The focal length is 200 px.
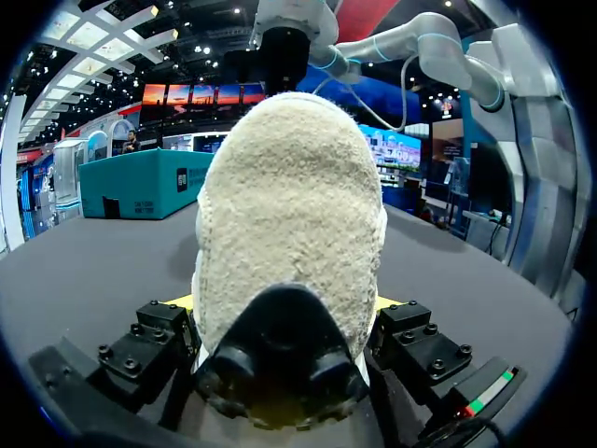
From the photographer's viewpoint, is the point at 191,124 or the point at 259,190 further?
the point at 191,124

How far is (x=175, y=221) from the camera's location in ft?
1.07

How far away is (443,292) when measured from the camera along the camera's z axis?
14.8cm

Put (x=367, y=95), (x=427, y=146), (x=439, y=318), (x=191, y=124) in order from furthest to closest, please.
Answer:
(x=191, y=124) > (x=427, y=146) > (x=367, y=95) > (x=439, y=318)

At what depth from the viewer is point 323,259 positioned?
0.209 ft

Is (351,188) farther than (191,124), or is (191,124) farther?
(191,124)

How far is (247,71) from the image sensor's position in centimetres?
20.0

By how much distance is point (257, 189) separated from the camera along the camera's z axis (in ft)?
0.22

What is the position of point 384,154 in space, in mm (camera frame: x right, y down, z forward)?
(1247, -934, 2350)

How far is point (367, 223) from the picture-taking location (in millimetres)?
69

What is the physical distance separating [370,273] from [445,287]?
6.71 inches

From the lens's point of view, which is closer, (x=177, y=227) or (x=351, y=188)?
(x=351, y=188)

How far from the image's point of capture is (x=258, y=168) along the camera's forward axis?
6.7 cm

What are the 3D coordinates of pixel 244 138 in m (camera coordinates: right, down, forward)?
(-0.018, -0.032, 0.067)

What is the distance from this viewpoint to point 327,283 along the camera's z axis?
2.46 inches

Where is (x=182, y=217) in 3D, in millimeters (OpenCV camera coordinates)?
(-223, -13, 356)

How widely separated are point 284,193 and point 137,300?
0.16 meters

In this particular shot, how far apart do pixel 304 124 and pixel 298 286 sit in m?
0.06

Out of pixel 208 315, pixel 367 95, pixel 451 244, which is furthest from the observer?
pixel 367 95

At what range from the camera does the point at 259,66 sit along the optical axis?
192mm

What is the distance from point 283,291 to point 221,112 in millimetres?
5637

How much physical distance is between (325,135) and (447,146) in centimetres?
470.4

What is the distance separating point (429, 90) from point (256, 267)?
5.48 meters
